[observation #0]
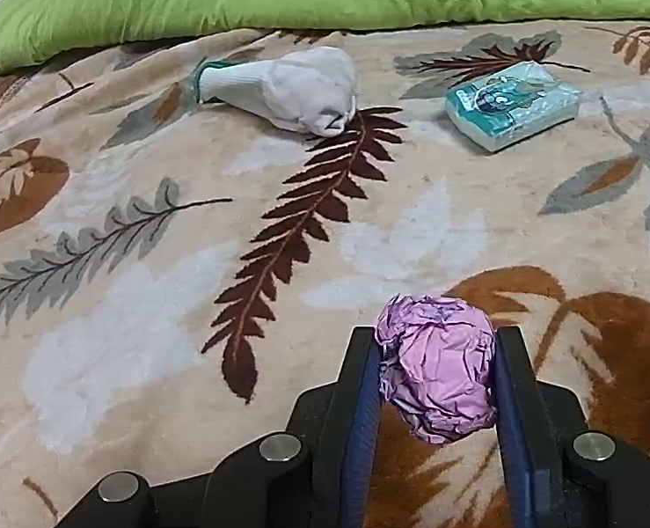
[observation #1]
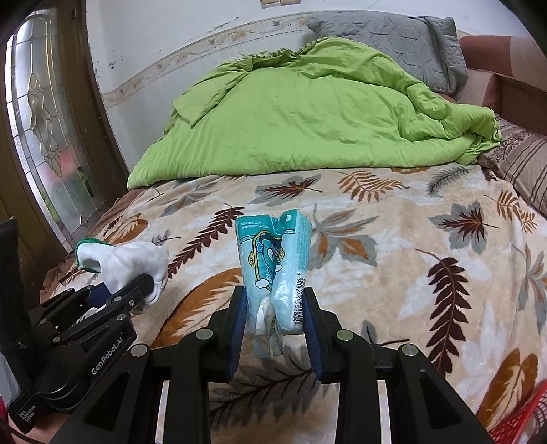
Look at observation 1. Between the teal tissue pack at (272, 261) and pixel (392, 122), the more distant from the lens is pixel (392, 122).
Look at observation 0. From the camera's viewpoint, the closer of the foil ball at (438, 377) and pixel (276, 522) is pixel (276, 522).
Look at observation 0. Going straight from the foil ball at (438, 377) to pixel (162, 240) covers 0.214 m.
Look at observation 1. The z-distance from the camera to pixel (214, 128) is 0.602 m.
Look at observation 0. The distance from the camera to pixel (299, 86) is 0.314 m.
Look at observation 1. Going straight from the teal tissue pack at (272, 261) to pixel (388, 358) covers 0.079 m.
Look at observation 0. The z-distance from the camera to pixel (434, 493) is 0.162 m.
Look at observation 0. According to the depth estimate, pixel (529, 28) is 0.443 m from the camera.
